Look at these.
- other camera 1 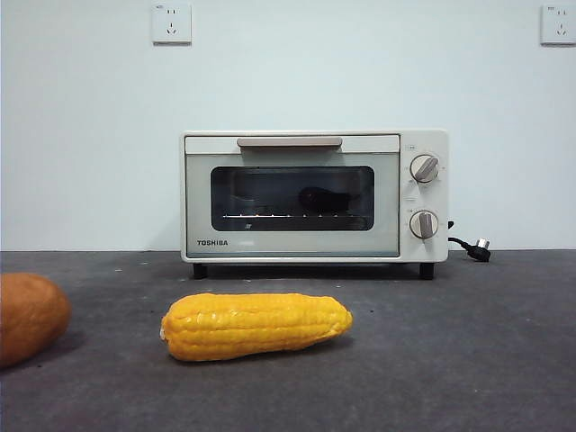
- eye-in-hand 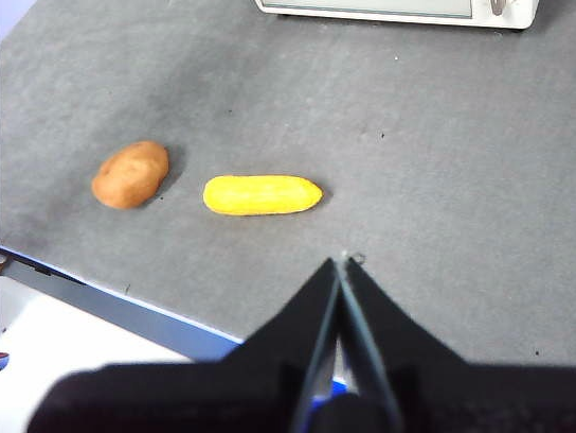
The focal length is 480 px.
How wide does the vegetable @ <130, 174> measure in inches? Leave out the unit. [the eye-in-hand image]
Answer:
2.6
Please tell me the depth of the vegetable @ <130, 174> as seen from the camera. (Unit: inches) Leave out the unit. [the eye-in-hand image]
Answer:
21.7
